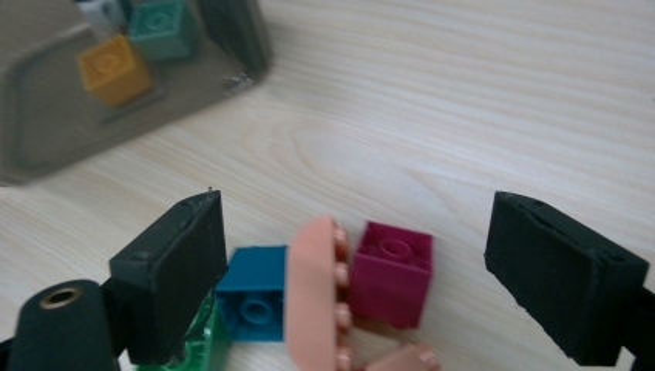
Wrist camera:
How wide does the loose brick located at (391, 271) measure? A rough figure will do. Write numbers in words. three centimetres
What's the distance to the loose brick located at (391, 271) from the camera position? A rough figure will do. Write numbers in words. thirteen centimetres
